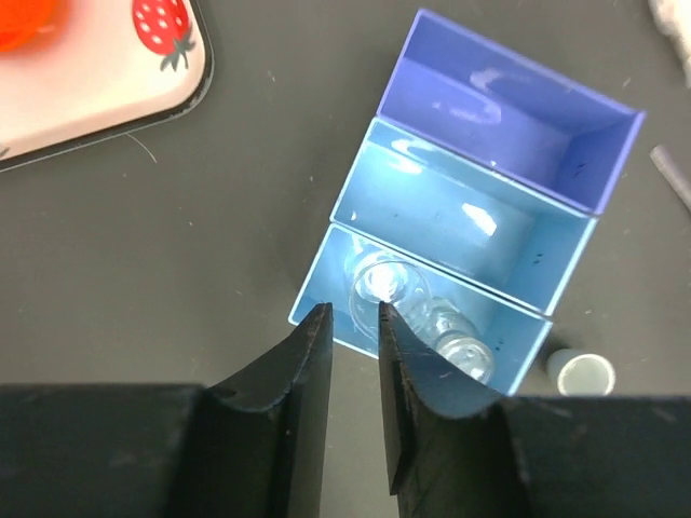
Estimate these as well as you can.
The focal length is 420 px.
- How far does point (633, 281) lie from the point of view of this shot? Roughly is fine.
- 15 in
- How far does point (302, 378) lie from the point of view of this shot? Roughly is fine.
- 3 in
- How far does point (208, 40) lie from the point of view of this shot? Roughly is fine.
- 13 in
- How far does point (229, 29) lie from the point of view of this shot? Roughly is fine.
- 13 in
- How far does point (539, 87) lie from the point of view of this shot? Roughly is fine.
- 12 in
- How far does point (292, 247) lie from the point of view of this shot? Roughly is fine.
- 14 in
